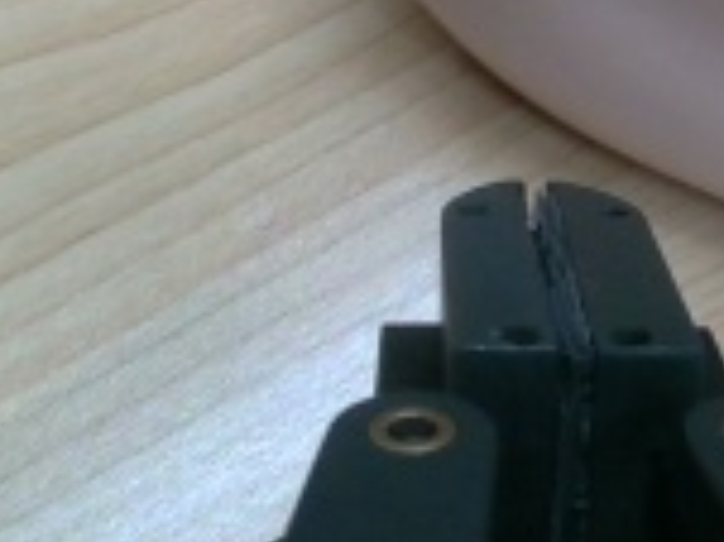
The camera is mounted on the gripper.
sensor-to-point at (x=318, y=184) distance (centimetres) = 14.6
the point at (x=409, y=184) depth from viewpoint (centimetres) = 14.7
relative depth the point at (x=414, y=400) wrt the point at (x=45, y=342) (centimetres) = -5.5
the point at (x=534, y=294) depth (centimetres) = 8.7
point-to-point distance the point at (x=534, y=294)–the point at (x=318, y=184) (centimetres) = 6.4
